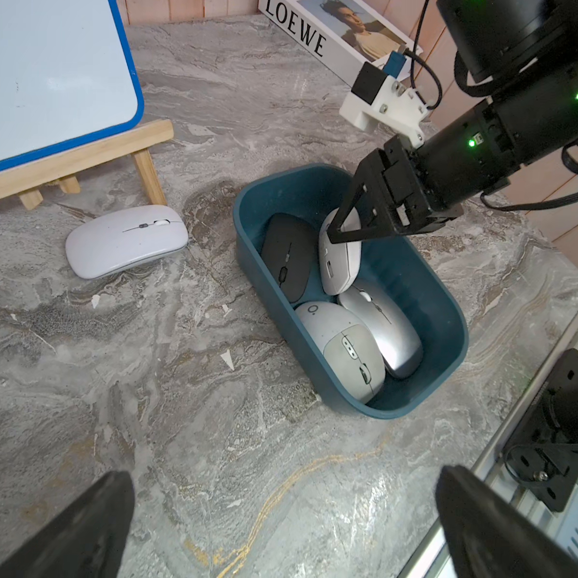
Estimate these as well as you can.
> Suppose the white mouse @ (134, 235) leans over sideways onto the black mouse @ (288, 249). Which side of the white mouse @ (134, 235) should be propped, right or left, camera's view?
right
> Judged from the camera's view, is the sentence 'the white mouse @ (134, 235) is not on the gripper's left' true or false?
false
